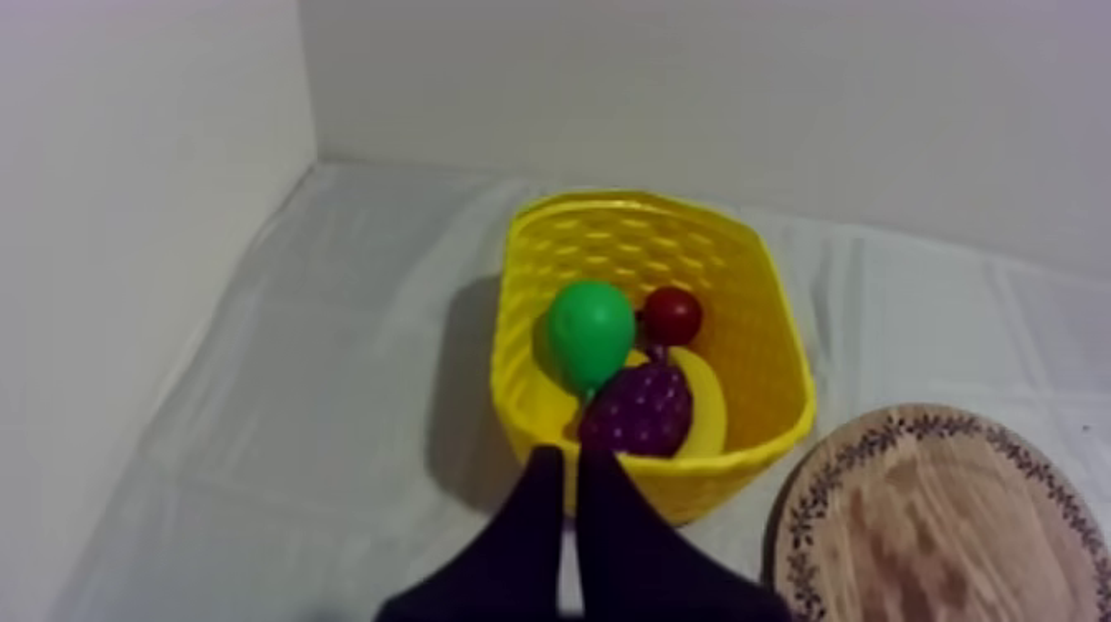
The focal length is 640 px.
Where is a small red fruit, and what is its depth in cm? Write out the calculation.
Pixel: (668, 316)
Edge pixels: (672, 287), (672, 344)
Size in the image = 344 - 287 = 57 px
Physical size ≈ 4.6 cm
Distance = focal length * physical size / size in the image = 640 * 4.6 / 57 = 51.6 cm
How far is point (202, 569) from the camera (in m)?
0.376
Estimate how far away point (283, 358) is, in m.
0.510
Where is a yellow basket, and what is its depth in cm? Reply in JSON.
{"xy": [638, 240], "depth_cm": 50.8}
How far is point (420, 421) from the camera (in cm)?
47.0
